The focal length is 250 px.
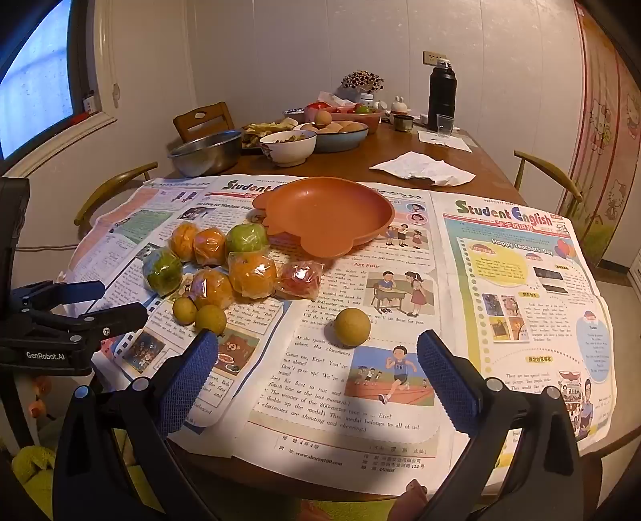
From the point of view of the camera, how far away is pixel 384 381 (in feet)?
0.483

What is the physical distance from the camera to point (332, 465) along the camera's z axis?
4.21 inches

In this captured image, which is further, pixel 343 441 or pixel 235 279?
pixel 235 279

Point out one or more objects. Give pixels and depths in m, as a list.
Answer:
- plastic cup (445, 125): 0.650 m
- empty orange plate (329, 213): 0.299 m
- black flask (442, 94): 0.631 m

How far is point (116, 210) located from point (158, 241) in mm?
284

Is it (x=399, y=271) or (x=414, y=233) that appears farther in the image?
(x=414, y=233)

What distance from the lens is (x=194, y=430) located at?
121 mm

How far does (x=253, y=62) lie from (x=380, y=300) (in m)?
1.418

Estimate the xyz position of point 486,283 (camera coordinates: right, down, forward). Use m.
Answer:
(0.169, 0.019, 0.203)

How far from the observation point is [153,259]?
0.205m

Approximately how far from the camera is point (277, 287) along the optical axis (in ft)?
0.655

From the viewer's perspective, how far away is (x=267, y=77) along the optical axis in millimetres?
1025

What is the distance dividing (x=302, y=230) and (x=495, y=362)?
235 mm

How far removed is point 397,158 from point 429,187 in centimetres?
14.8

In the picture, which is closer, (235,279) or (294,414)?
(294,414)

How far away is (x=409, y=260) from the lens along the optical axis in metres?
0.235

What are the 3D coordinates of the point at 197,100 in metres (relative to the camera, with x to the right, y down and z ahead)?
(-0.749, -1.024, 1.153)

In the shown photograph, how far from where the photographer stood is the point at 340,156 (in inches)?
19.31
